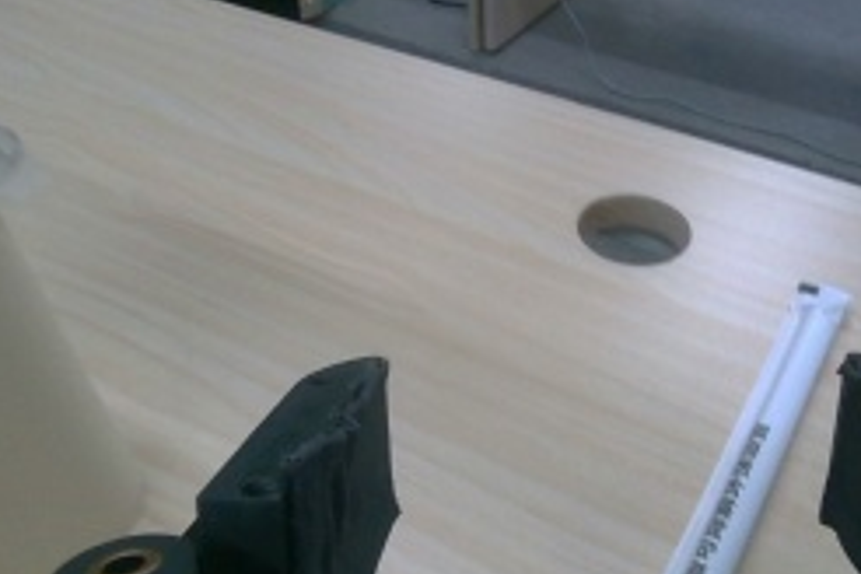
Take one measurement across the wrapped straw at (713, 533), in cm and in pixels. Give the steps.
True span: about 1.7 cm
Edges: (691, 523), (744, 549)
Apparent span = sqrt((744 - 691)^2 + (549 - 523)^2) = 59 px
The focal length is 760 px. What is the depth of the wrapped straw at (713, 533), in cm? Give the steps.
Distance from the camera = focal length * true span / apparent span = 760 * 1.7 / 59 = 21.9 cm
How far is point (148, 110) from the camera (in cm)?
38.5
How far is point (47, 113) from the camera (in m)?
0.381
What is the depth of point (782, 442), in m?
0.259
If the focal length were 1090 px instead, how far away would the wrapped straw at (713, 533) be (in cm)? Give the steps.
Distance from the camera = focal length * true span / apparent span = 1090 * 1.7 / 59 = 31.4 cm
